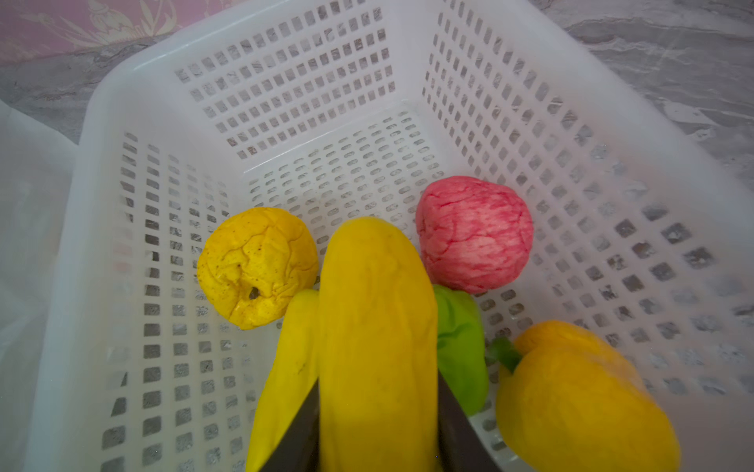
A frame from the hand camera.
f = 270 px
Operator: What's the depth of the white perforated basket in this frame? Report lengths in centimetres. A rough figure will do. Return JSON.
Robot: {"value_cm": 23}
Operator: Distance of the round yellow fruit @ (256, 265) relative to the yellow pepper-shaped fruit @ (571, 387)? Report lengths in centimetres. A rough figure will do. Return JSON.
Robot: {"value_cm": 16}
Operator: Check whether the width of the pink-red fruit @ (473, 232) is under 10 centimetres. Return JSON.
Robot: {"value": true}
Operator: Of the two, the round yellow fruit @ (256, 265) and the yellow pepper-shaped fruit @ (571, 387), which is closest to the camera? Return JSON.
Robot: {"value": "yellow pepper-shaped fruit"}
